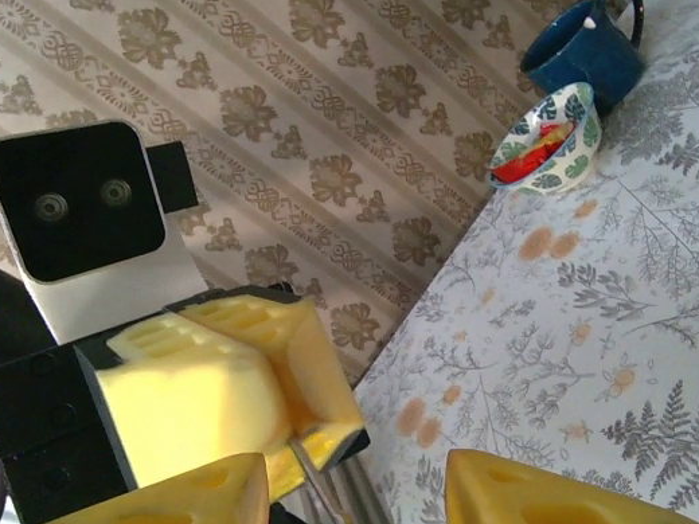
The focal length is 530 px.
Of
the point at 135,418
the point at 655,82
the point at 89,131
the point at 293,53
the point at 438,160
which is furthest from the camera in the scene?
the point at 438,160

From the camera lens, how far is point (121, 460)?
0.366 ft

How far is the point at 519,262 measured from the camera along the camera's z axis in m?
0.501

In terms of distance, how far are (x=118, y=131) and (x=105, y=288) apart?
0.156 ft

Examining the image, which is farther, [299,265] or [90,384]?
[299,265]

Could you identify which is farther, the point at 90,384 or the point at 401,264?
the point at 401,264

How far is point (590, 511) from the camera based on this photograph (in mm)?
69

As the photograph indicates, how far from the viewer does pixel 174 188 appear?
17.0 centimetres

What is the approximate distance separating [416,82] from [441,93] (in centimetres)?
3.7

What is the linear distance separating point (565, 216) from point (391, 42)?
33.2cm

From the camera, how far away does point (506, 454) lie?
0.367 metres

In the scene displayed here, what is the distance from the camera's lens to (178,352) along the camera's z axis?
0.352 feet

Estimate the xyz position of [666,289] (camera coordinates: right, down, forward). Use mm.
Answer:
(206, 18, 338)

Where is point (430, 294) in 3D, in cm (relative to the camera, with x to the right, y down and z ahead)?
(9.6, 3.9, 61.7)

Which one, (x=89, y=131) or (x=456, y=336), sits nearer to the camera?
(x=89, y=131)

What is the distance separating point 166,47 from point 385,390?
46.4 cm

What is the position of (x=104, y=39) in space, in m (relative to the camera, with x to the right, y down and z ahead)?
(-0.276, -0.251, 0.594)

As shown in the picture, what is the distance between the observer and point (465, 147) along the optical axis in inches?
27.79

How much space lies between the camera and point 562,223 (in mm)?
479

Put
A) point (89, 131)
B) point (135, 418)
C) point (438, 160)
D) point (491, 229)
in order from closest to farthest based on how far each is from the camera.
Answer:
point (135, 418), point (89, 131), point (491, 229), point (438, 160)

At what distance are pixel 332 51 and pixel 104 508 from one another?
65.1 cm

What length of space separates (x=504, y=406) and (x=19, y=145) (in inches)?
14.14

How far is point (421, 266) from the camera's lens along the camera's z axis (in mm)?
716
